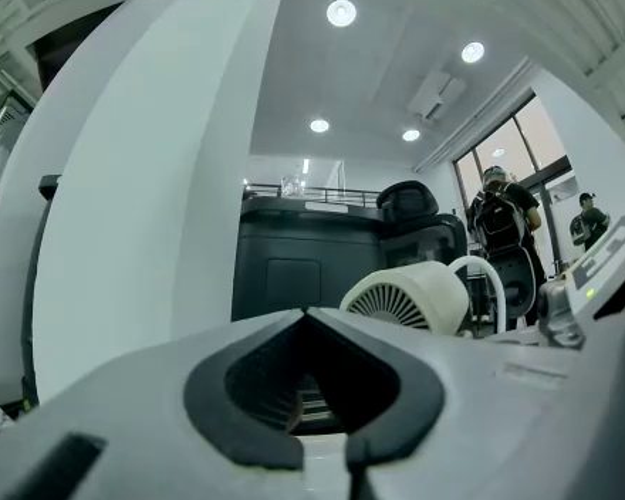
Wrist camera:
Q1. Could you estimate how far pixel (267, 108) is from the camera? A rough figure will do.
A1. 4.9 m

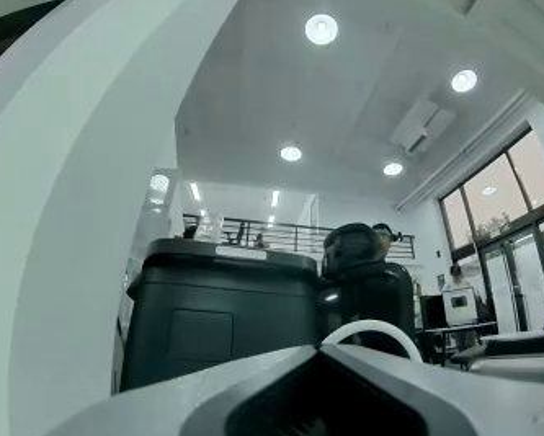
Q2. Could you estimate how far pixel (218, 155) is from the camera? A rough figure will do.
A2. 6.7 m

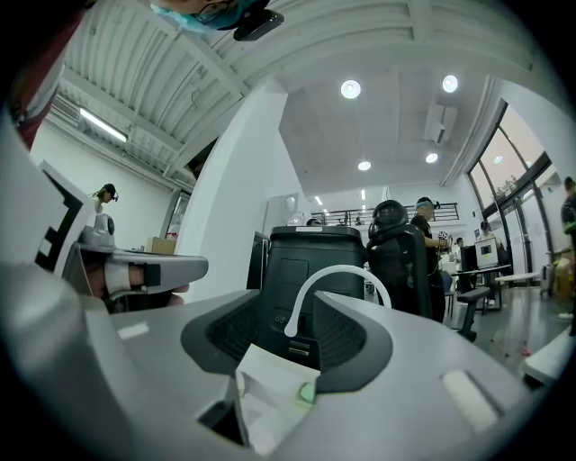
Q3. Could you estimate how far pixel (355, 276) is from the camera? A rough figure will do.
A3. 0.6 m

